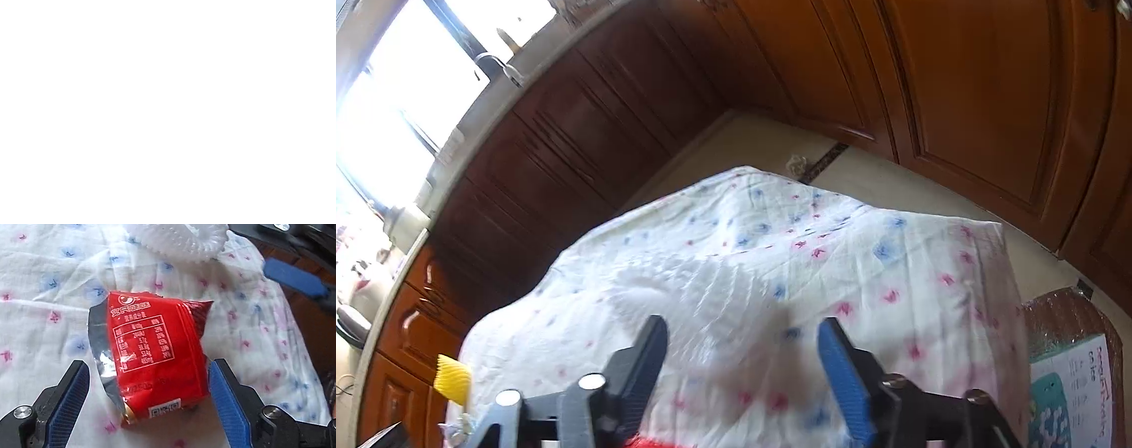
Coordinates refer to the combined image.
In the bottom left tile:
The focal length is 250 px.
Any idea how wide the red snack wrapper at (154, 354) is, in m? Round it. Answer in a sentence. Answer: The red snack wrapper at (154, 354) is roughly 0.04 metres across.
